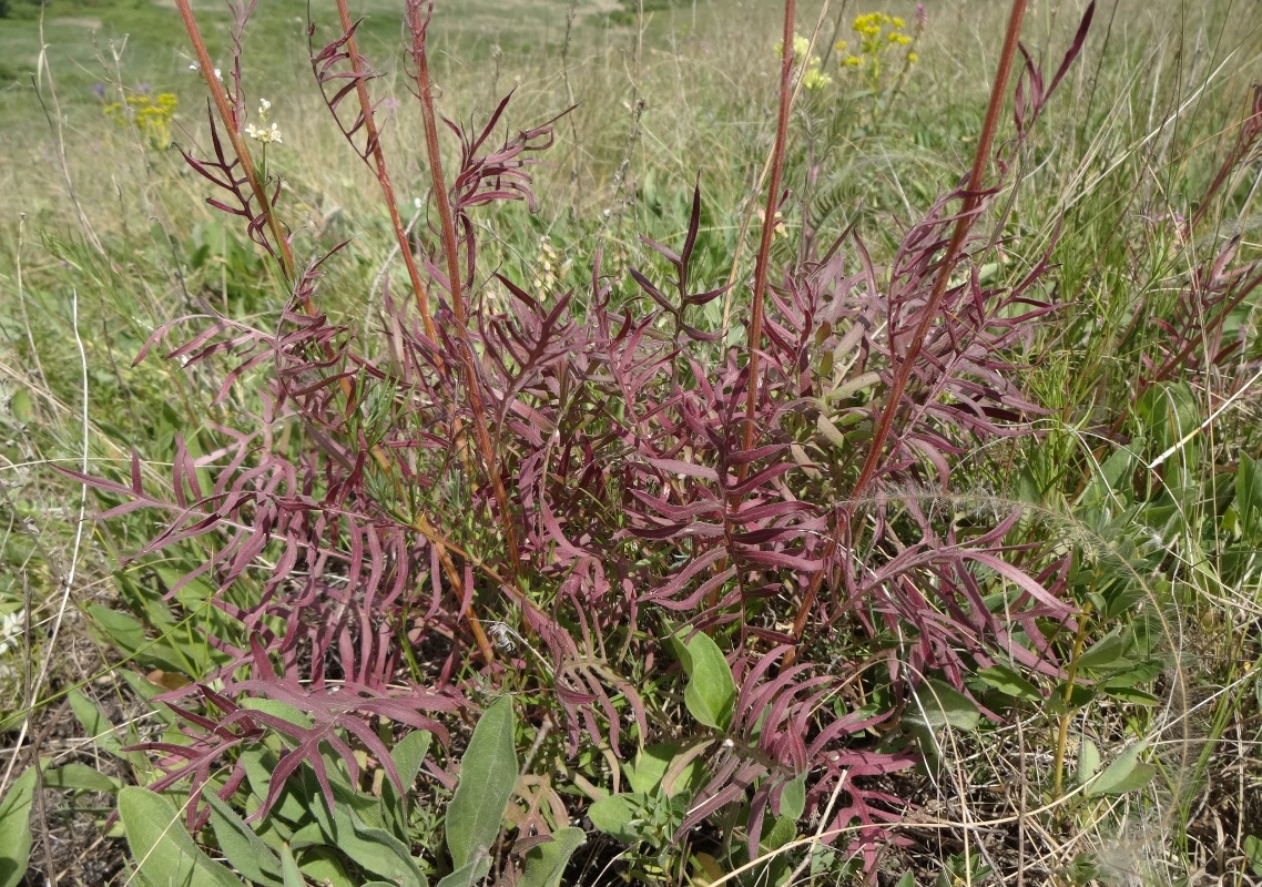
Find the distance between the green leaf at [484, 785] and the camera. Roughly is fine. Approximately 52 cm.
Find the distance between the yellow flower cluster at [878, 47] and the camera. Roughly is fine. Approximately 105 cm.
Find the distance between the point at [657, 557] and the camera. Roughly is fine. Approximately 55 cm.
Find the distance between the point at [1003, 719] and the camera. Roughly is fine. Approximately 54 cm.
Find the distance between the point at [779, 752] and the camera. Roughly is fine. Approximately 51 cm.
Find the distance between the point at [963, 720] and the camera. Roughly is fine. Approximately 53 cm.
